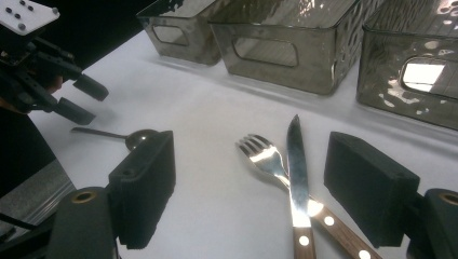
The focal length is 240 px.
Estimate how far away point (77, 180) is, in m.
0.275
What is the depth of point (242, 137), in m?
0.245
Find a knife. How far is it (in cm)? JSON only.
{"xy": [302, 231], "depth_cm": 15.8}
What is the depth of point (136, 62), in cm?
45.1
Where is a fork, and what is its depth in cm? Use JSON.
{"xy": [258, 148], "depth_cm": 21.2}
